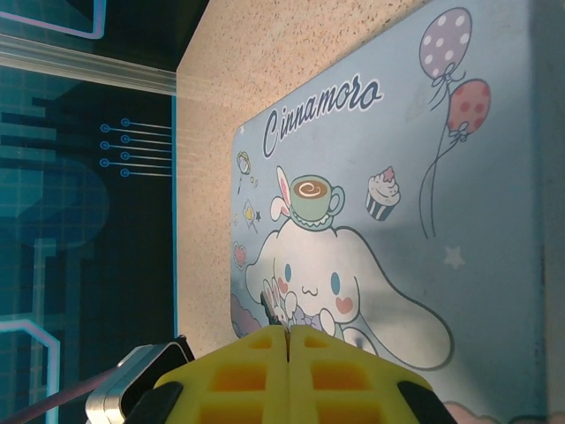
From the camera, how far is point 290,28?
31.1cm

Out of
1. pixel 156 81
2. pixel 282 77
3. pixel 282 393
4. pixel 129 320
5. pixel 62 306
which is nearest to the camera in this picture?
pixel 282 393

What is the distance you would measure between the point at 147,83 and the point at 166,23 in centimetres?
17.1

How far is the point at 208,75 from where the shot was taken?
1.716 feet

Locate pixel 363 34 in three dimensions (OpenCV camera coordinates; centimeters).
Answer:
(5.2, -11.9, 22.7)

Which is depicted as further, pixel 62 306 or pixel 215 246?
pixel 62 306

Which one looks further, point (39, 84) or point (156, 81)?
point (156, 81)

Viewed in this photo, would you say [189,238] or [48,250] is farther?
[48,250]

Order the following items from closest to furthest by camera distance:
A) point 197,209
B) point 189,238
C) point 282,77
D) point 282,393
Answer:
point 282,393 < point 282,77 < point 197,209 < point 189,238

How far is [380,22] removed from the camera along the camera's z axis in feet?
0.700

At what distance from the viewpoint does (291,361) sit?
71mm

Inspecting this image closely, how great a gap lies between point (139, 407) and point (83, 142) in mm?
766

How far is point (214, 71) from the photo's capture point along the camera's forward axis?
1.646ft

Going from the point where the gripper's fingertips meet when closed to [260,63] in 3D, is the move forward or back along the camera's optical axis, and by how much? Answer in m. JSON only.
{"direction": "forward", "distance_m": 0.270}

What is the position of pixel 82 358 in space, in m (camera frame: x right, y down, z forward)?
(-0.384, 0.272, 0.652)

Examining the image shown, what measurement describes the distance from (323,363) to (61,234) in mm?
732

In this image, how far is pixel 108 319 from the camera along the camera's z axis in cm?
68.2

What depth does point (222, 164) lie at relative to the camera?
0.462m

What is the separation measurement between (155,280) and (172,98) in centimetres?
41.3

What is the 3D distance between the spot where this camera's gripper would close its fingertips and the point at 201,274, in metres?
0.463

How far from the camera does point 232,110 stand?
433 millimetres

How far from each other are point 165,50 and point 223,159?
1.266 feet

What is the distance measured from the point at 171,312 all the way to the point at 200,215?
0.311 meters

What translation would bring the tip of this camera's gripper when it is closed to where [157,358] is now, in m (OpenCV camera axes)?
(-0.062, 0.034, 0.073)

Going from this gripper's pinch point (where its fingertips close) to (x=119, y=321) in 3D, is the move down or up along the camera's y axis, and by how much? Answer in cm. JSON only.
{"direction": "down", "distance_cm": 18.0}

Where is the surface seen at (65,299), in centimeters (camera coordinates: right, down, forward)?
(-41.4, 15.9, 65.0)

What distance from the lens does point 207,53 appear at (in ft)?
1.740
